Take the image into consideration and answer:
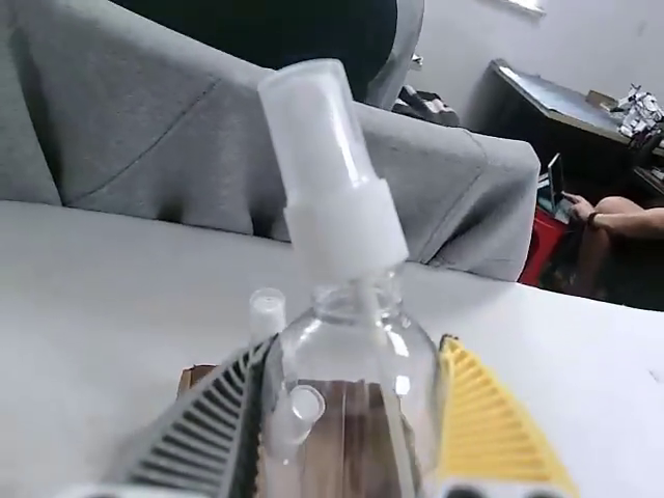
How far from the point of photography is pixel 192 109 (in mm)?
376

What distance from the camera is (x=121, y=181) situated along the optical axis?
0.44 m

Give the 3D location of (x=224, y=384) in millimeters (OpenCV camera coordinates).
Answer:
(-29, 36, 125)

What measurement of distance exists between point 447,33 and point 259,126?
2.23 metres

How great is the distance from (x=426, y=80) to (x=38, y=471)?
247.3cm

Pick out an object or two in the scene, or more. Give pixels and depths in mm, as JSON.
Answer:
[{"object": "bottle", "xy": [353, 363], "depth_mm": 124}]

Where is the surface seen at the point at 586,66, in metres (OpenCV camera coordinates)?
(1.289, -0.936, 2.385)

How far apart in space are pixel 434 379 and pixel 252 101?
0.987ft

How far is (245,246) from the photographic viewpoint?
0.48m

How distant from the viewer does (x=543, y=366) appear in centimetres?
46.6

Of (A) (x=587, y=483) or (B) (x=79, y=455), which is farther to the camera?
(A) (x=587, y=483)

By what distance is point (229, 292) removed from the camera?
424 millimetres

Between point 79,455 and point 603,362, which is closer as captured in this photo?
point 79,455

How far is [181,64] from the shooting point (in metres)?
0.35

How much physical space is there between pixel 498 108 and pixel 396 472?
2585mm

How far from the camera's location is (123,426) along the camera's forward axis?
305 mm

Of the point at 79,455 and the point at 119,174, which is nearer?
the point at 79,455

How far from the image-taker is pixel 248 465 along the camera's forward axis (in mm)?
109
